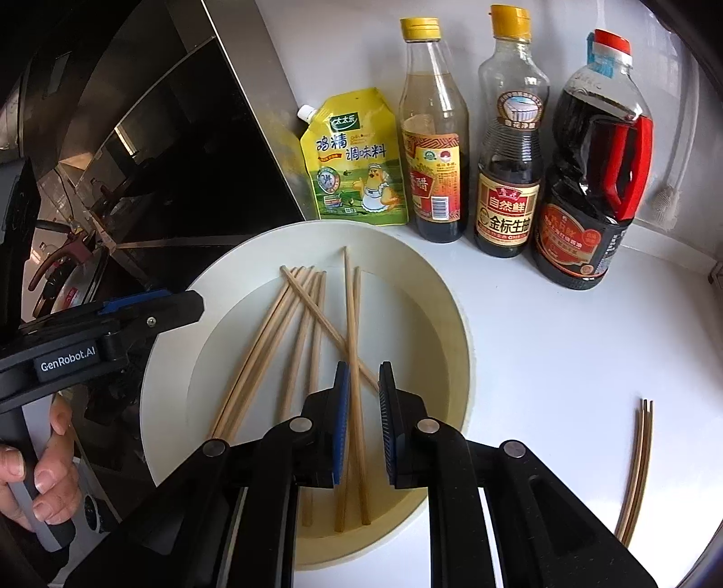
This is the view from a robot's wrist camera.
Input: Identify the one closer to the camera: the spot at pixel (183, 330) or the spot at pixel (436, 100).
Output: spot at pixel (436, 100)
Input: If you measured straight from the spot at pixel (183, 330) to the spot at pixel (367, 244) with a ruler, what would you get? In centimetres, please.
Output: 21.4
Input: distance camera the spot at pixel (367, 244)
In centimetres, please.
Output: 24.8
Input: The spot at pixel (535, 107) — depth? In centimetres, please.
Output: 13.8
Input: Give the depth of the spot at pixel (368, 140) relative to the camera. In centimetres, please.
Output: 28.0
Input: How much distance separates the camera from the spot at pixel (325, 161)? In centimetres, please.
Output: 31.1
